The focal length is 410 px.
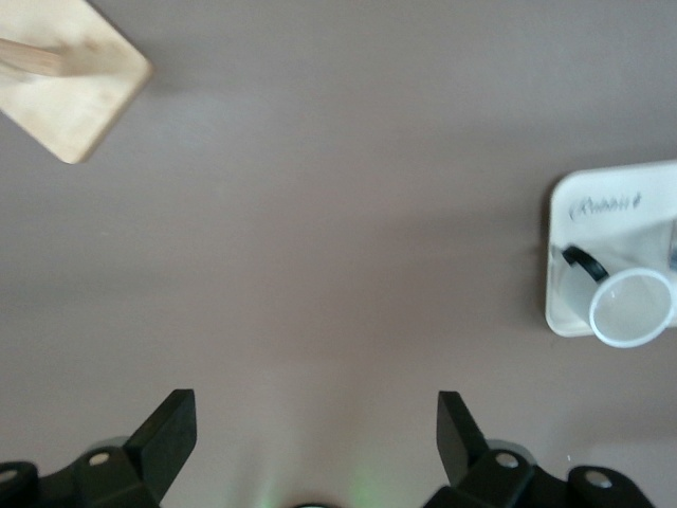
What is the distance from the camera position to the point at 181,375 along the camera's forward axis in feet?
1.946

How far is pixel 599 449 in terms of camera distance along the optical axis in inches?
24.84

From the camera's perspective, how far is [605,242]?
0.525 metres

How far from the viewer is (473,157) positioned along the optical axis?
1.627ft

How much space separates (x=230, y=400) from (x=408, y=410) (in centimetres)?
26.6

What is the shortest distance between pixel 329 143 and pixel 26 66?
0.321 m

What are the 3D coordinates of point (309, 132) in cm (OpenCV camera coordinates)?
(-3.9, -15.0, 48.8)

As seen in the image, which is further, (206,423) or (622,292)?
(206,423)

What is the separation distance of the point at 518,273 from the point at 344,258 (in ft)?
0.763

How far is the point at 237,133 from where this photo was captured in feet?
1.603

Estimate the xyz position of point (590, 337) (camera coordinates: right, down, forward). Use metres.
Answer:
(0.350, 0.111, 0.572)

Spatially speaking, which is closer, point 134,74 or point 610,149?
point 134,74

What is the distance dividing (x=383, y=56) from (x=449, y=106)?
0.095 m

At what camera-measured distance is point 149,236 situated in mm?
529

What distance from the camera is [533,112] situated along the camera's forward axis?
1.573ft

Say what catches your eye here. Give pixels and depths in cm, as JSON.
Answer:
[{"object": "tray", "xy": [592, 212], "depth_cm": 51.3}, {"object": "cup", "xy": [632, 307], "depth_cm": 50.6}]

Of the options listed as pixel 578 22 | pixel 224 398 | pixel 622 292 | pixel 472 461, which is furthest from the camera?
pixel 224 398

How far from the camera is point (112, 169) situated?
1.649 ft
